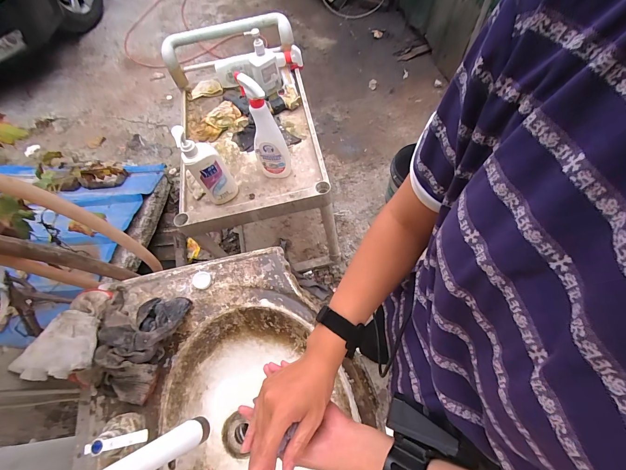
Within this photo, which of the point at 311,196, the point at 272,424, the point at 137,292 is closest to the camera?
the point at 272,424

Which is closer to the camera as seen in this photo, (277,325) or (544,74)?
(544,74)

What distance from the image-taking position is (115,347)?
45.2 cm

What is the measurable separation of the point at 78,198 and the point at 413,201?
155.5 centimetres

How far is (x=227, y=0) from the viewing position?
213.8cm

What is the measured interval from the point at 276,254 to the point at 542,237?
0.467 metres

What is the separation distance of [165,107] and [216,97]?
3.303ft

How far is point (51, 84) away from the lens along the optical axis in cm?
201.1

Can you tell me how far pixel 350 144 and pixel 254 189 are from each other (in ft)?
3.055

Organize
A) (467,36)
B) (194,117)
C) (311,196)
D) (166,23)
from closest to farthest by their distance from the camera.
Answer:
1. (311,196)
2. (194,117)
3. (467,36)
4. (166,23)

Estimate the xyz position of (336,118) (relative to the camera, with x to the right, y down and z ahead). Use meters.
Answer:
(0.136, -0.673, 1.702)

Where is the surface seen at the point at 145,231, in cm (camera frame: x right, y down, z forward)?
(-78.8, -1.6, 138.6)

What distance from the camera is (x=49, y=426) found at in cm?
102.4

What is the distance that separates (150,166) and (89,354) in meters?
1.437

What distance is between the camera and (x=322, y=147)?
1.616 metres

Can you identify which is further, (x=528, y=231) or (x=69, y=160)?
(x=69, y=160)

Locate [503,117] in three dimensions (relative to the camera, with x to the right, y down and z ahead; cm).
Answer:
(12.5, -7.7, 19.4)

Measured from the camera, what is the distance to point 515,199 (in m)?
0.179

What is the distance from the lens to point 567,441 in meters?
0.153

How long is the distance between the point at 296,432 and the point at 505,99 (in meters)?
0.352

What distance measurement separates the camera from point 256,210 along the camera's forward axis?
0.806 metres

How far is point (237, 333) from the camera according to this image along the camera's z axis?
56.4 cm
